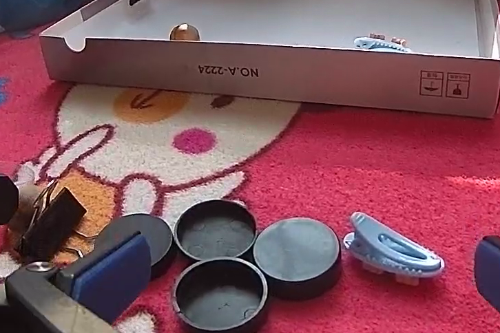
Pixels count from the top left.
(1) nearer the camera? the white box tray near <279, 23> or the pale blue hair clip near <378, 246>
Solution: The pale blue hair clip is nearer.
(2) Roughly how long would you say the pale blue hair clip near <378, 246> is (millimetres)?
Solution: Approximately 34 millimetres.
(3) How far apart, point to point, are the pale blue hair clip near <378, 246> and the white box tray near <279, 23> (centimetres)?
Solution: Roughly 25.0 centimetres in a straight line.
